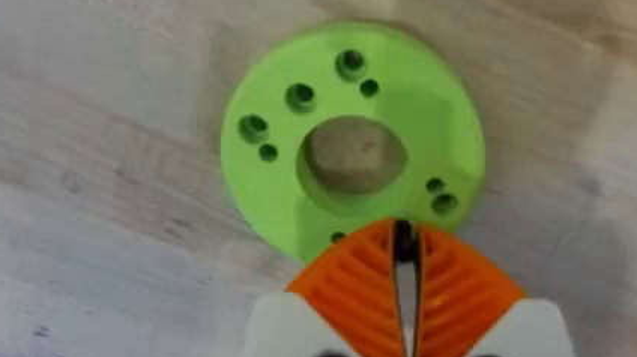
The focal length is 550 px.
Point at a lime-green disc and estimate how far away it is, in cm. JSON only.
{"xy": [353, 71], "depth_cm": 19.3}
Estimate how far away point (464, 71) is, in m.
0.186
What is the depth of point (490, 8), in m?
0.176
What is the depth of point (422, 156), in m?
0.203
